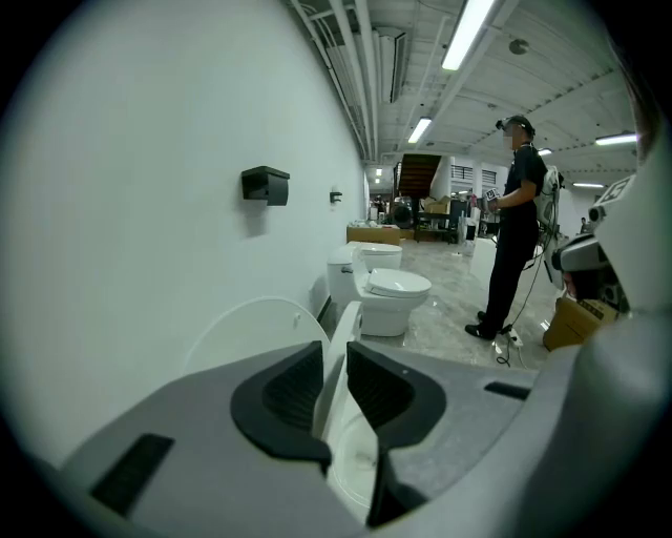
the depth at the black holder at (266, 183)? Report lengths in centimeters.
47.8 cm.
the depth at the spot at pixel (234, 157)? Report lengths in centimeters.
41.7 cm.
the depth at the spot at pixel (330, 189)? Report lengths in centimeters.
148.1 cm.
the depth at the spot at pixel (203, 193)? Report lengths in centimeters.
34.3 cm.
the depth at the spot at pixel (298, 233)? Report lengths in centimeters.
93.4 cm.
